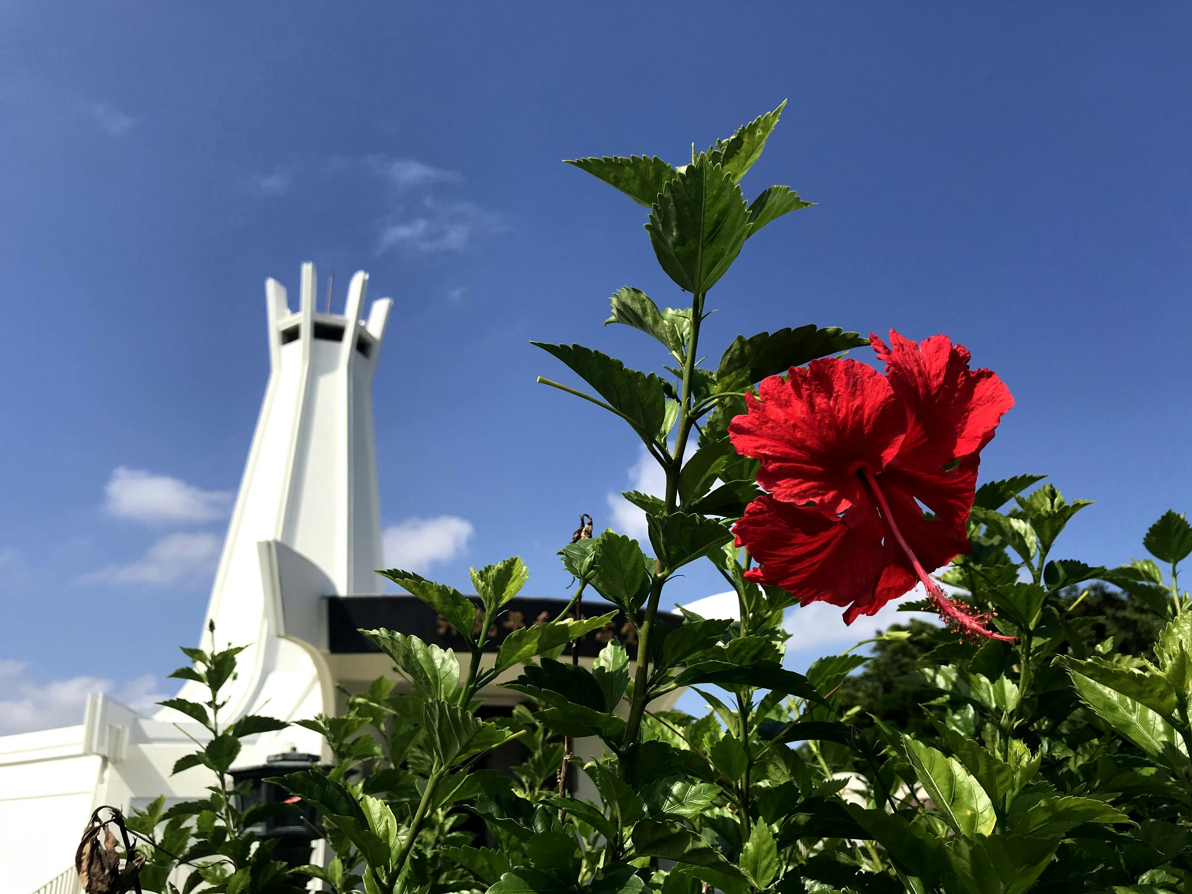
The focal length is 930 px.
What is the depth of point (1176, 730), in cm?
40.5
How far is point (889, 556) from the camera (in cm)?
38.5
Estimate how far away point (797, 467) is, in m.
0.367
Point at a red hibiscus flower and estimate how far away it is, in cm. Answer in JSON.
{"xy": [869, 474], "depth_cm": 38.3}
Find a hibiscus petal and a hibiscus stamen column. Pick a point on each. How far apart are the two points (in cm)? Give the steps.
Hibiscus petal: at (820, 432), depth ≈ 36.8 cm
Hibiscus stamen column: at (934, 589), depth ≈ 36.6 cm
Gap across the image ≈ 7.6 cm
Depth gap = 36.8 - 36.6 = 0.2 cm
Distance = √(gap across the image² + depth gap²) = √(7.6² + 0.2²) = 7.6 cm
